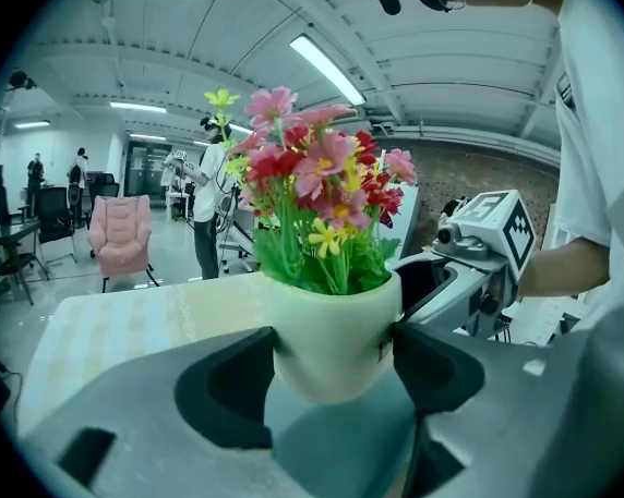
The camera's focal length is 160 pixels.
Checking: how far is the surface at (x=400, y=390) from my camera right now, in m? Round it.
0.17 meters
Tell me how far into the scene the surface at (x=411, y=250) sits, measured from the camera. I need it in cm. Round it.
255 centimeters
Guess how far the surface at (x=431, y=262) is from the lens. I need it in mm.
167 millimeters
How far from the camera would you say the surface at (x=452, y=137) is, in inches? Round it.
65 inches
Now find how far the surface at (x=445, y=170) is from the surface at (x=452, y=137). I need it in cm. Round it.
54 centimeters
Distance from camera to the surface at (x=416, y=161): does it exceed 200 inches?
No
